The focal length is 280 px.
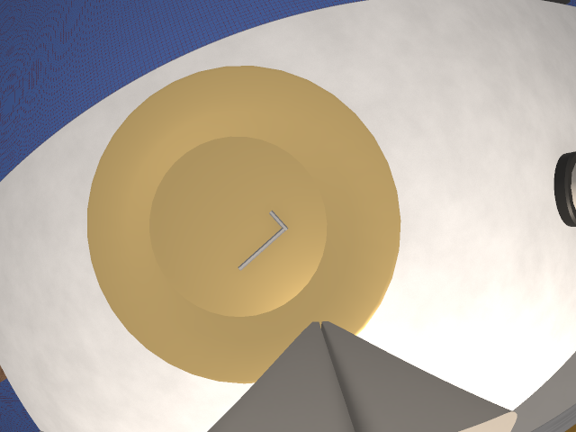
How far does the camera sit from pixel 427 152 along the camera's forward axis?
8.24 inches

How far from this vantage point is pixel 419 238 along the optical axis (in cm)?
21.0

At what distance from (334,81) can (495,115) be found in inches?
6.58

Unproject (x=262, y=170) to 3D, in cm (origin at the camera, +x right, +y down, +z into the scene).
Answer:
(-1.9, -3.3, 20.3)

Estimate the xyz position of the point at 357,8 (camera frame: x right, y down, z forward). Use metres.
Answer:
(0.065, -0.193, 0.206)

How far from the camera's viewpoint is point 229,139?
20.2cm

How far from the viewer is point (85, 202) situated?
0.667 ft

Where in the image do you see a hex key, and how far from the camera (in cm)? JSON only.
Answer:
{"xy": [267, 242], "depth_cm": 20.1}

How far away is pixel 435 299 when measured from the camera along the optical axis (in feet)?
0.69

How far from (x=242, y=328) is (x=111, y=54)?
1.58 meters

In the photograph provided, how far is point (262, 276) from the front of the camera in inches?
8.03

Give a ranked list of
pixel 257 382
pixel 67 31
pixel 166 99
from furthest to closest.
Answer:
pixel 67 31 → pixel 166 99 → pixel 257 382

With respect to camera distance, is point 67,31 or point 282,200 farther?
point 67,31

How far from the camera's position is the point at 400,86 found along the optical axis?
20.8 cm

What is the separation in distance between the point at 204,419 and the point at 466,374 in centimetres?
26.5

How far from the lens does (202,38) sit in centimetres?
111.3

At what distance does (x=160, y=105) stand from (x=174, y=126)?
2.0 cm

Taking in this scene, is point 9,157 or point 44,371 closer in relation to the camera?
point 44,371

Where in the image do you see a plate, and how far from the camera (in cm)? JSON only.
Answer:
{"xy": [213, 215], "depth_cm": 20.2}
